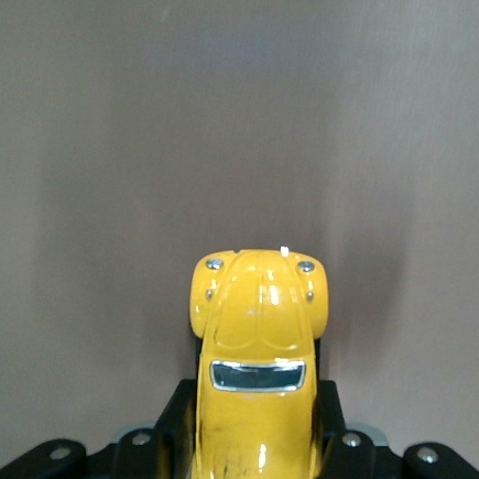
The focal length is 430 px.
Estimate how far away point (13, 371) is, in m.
0.159
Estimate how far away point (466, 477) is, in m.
0.099
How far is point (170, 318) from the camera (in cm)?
15.6
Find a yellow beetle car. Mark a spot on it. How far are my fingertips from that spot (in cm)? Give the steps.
Where the fingertips would meet: pixel (259, 404), depth: about 16.4 cm
Yellow beetle car: pixel (259, 302), depth: about 13.6 cm
Ahead = object depth - fingertip depth = 13.6 - 16.4 = -2.8 cm
Right of the fingertips: about 0.2 cm
Down from the fingertips: about -4.3 cm
Total distance = sqrt(ahead^2 + right^2 + down^2) = sqrt((-2.8)^2 + 0.2^2 + (-4.3)^2) = 5.1 cm
